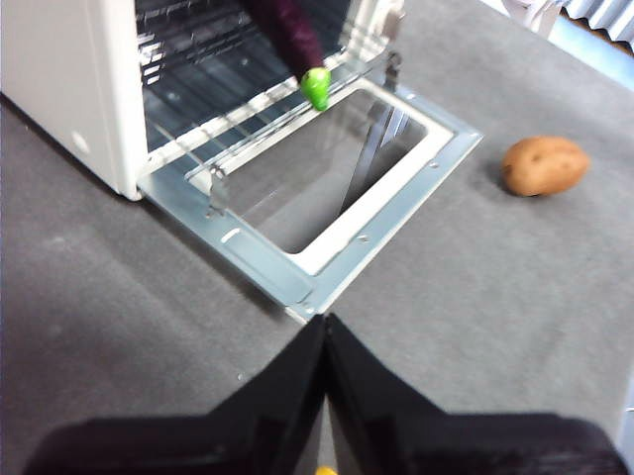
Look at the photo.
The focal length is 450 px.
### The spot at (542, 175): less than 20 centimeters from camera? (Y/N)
N

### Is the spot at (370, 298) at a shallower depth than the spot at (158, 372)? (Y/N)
N

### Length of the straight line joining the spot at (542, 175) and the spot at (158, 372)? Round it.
About 39 centimeters apart.

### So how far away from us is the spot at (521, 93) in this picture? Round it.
Close to 62 centimeters.

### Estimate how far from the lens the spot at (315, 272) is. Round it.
The spot at (315, 272) sits about 31 centimeters away.

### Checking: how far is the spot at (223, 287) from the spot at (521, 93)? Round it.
I get 50 centimeters.

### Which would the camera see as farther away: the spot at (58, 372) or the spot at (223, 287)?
The spot at (223, 287).

